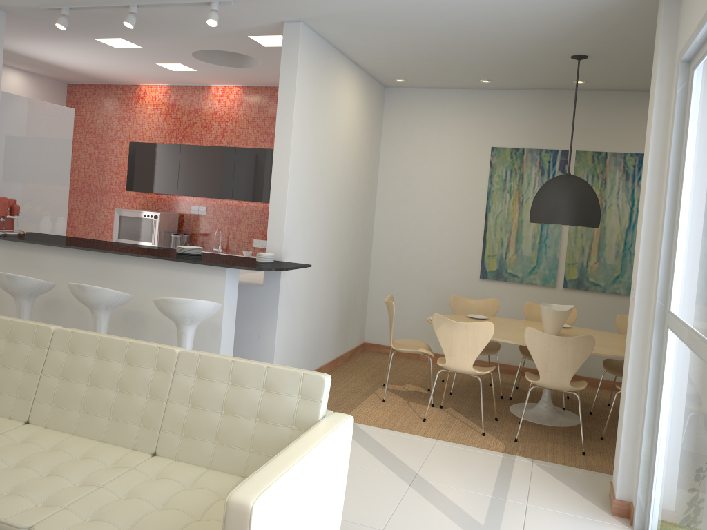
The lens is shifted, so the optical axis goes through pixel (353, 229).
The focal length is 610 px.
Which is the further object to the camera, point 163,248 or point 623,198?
point 623,198

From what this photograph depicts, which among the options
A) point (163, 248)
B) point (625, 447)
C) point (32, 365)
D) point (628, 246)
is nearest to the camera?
point (32, 365)

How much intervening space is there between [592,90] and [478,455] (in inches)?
164

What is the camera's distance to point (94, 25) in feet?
18.7

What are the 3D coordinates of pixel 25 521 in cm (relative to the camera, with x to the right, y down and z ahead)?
(-120, 107, 224)

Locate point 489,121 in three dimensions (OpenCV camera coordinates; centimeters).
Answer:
(154, -122, 695)

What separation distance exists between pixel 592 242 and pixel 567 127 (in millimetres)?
1281

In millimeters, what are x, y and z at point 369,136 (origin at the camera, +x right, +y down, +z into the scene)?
(184, -1052, 6938)

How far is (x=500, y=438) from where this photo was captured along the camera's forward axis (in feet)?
15.7

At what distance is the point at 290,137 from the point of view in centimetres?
504

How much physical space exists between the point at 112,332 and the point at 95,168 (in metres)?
4.62

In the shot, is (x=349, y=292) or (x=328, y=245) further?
(x=349, y=292)

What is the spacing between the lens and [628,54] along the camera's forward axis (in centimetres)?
521

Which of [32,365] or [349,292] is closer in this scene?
[32,365]

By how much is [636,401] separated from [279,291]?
276 centimetres

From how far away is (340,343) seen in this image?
6.61m

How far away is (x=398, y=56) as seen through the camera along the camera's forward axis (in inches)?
233

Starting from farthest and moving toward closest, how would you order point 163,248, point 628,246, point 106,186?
1. point 106,186
2. point 628,246
3. point 163,248

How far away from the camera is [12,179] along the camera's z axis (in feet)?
19.3

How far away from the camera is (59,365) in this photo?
10.4 ft

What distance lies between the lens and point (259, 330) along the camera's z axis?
513 centimetres

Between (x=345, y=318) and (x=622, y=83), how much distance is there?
3.78 m

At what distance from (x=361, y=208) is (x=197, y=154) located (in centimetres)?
238
